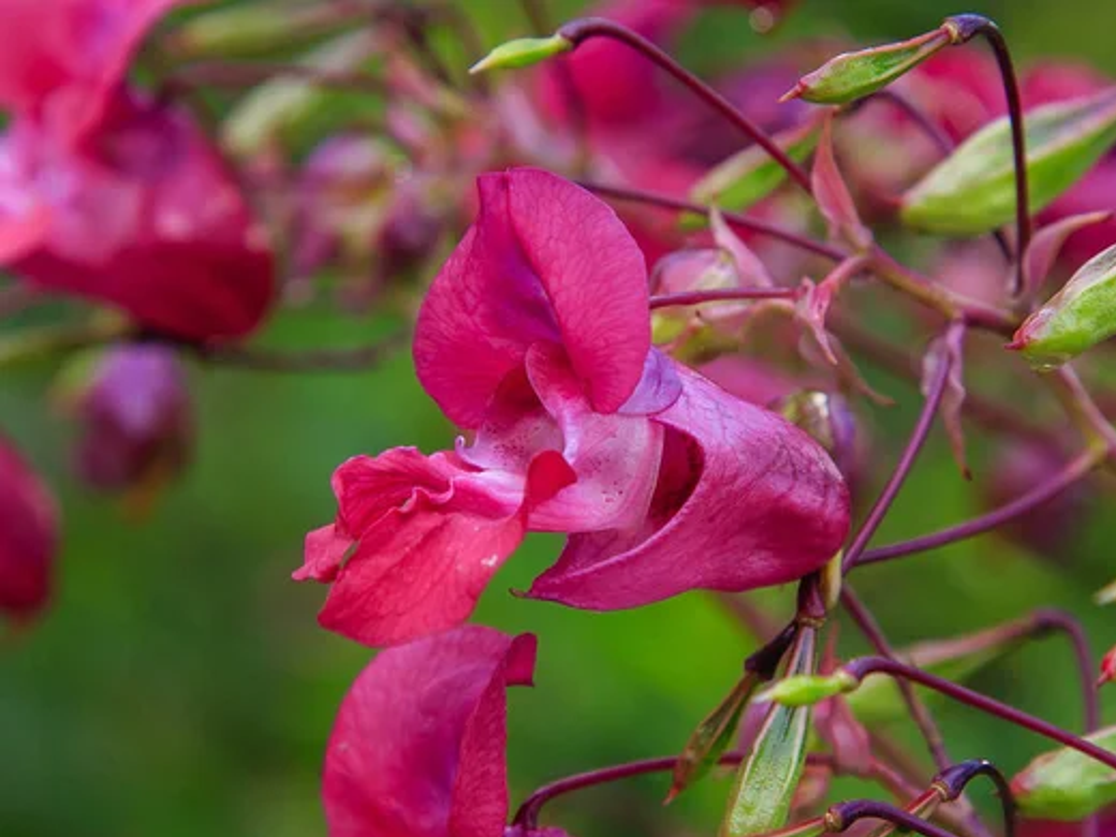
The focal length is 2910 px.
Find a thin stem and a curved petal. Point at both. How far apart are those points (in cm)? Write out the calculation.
Thin stem: pixel (1041, 730), depth ≈ 18.9 cm
Curved petal: pixel (713, 509), depth ≈ 18.6 cm
Gap in the image plane ≈ 2.6 cm
Depth gap = 18.9 - 18.6 = 0.3 cm
Straight-line distance = sqrt(gap in the image plane^2 + depth gap^2) = sqrt(2.6^2 + 0.3^2) = 2.6 cm
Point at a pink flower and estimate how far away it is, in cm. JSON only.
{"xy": [567, 441], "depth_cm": 18.9}
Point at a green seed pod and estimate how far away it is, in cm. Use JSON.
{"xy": [1048, 157], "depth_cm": 22.8}
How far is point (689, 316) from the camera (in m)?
0.203
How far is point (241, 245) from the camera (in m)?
0.284
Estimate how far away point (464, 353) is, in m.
0.191
